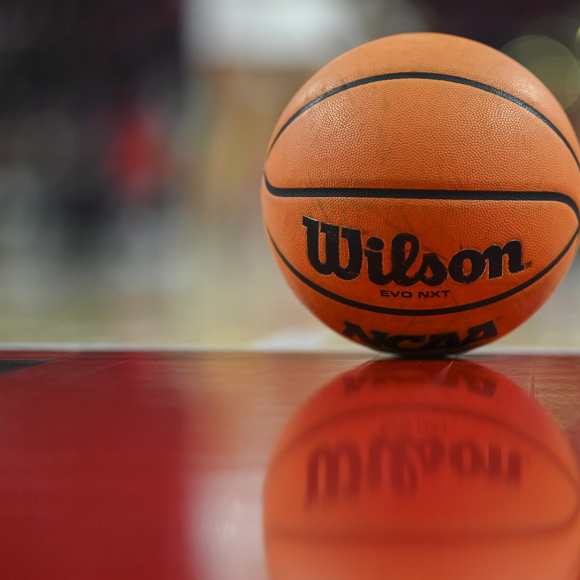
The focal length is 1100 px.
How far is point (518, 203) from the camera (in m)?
0.816
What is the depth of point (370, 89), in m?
0.821
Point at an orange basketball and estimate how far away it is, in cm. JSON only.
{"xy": [422, 194], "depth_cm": 80.0}
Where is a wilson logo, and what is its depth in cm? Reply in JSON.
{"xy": [403, 258], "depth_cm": 80.7}
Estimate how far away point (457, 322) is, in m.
0.840
